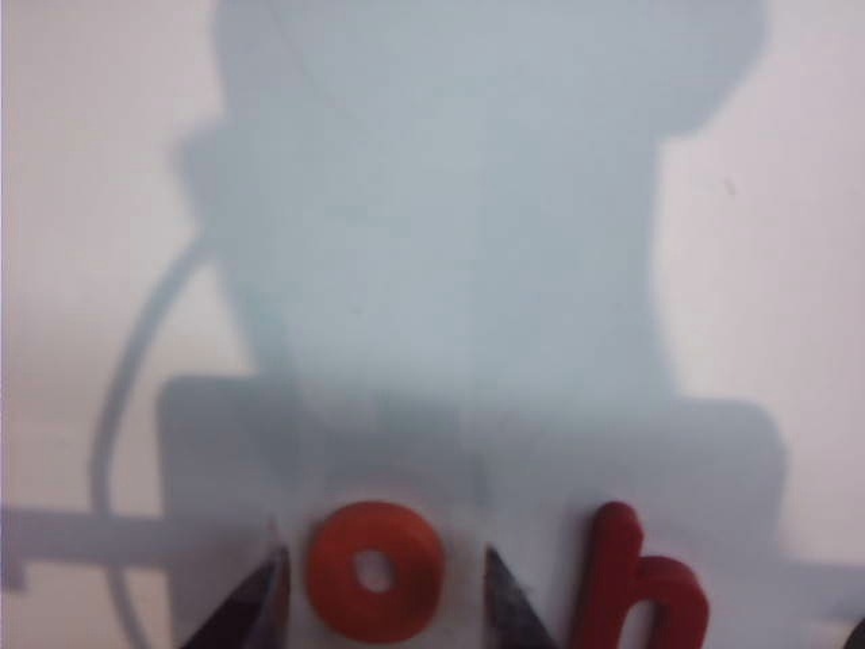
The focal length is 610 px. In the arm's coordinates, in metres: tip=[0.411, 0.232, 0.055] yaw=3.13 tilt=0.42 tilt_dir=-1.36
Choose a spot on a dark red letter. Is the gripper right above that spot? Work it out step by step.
Dark red letter: at (623, 578)
Where the gripper would land: (394, 531)
Gap right in the picture ≈ 0.038 m
Gap up in the picture ≈ -0.007 m
Picture right, in the arm's axes = (cos(yaw), sin(yaw)) = (cos(3.13), sin(3.13)) = (-1.000, 0.012)
Picture up, in the arm's axes = (-sin(yaw), cos(yaw)) = (-0.012, -1.000)
Move = gap right · picture right + gap up · picture up = 0.038 · (-1.000, 0.012) + (-0.007) · (-0.012, -1.000) = (-0.038, 0.007) m
New position = tip + move = (0.411, 0.232) + (-0.038, 0.007) = (0.373, 0.239) m
Distance to move = √((-0.038)² + 0.007²) = 0.039 m
Lined up (within 0.02 m)? 0.039 ≥ 0.02, so no
